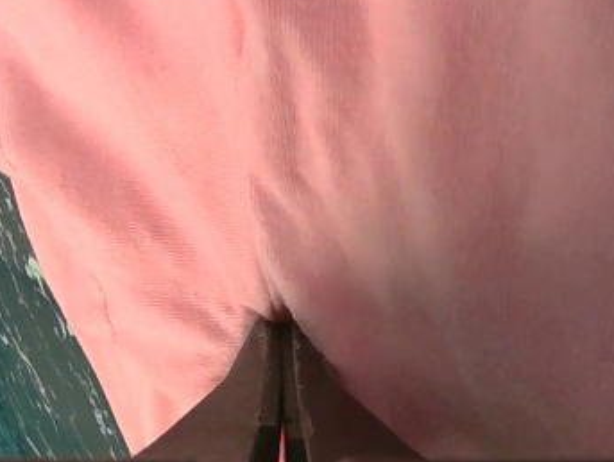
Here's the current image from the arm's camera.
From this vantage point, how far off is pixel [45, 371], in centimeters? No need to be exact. 37
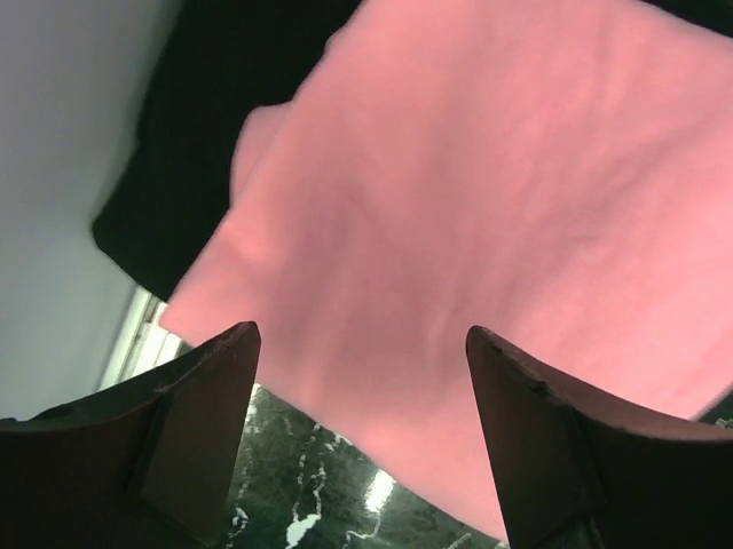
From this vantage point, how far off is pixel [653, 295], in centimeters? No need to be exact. 17
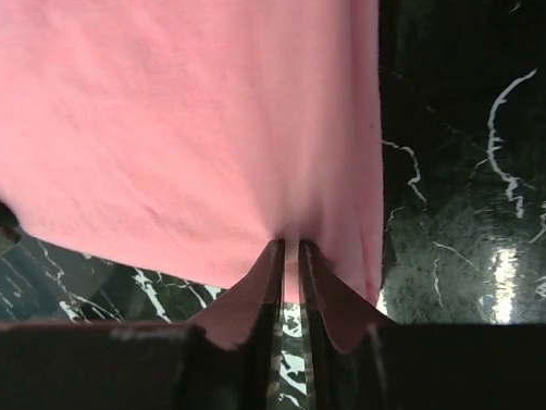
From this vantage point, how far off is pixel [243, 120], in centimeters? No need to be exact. 13
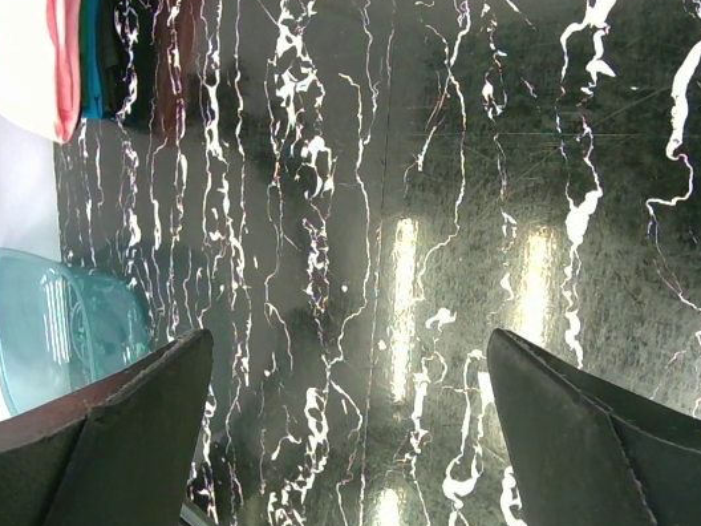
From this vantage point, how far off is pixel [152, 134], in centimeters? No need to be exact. 53
